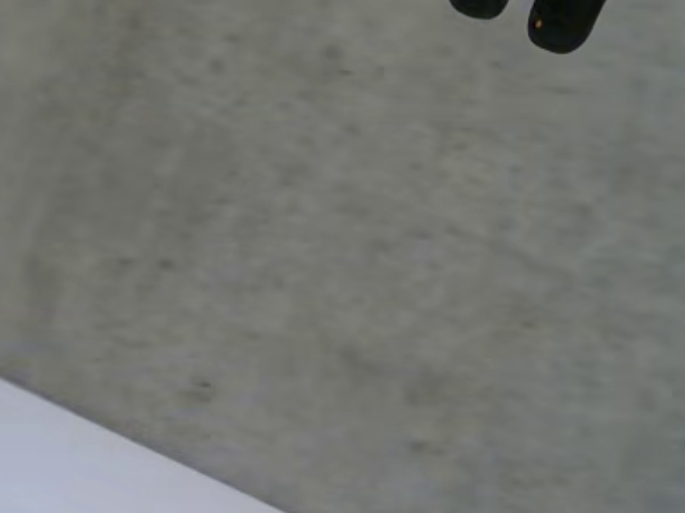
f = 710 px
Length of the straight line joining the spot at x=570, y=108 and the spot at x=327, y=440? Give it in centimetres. ~36.3 cm.
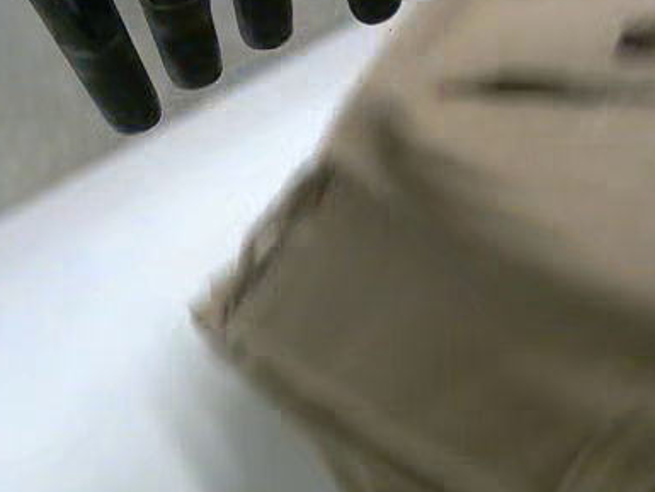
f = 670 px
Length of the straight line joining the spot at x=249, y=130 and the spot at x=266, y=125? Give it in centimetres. ~1.5 cm.
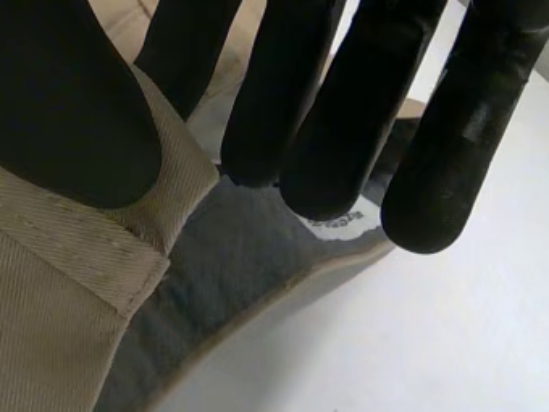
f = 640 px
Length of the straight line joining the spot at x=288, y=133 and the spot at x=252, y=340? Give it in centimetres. ~8.2 cm.
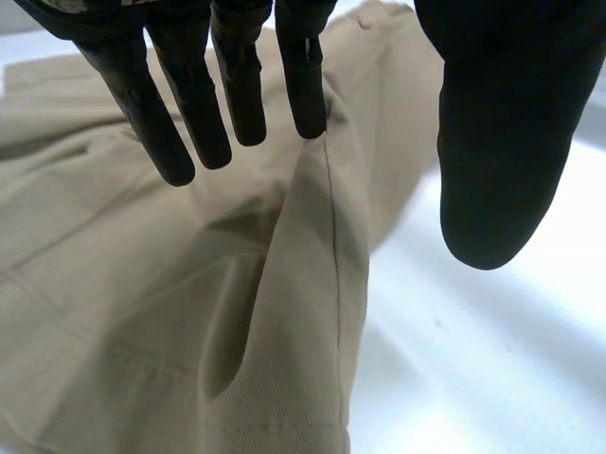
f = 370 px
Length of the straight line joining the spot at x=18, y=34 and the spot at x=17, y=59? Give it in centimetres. ~12.0 cm.
